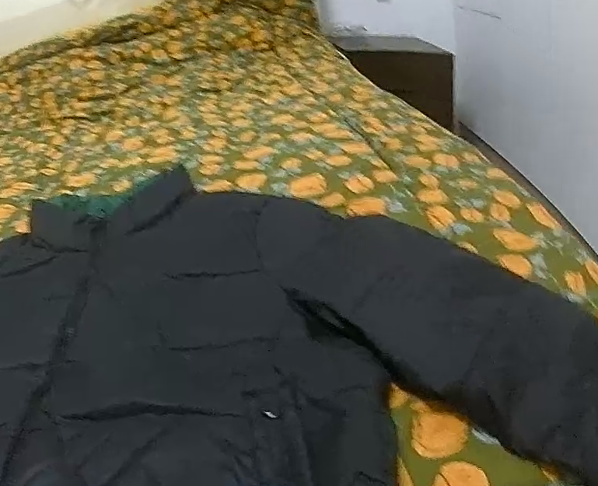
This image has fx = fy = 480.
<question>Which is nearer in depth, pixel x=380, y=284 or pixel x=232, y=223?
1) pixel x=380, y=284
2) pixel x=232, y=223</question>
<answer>1)</answer>
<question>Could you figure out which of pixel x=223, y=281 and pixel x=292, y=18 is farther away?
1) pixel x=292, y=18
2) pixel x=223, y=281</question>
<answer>1)</answer>
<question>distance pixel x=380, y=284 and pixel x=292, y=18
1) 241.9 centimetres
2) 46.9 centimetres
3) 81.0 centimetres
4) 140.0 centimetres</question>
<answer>4)</answer>
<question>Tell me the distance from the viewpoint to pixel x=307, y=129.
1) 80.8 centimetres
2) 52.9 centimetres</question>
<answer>1)</answer>
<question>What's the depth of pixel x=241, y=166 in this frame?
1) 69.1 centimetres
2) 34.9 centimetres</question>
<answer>1)</answer>
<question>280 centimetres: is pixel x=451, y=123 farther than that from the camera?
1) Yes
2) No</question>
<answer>2)</answer>
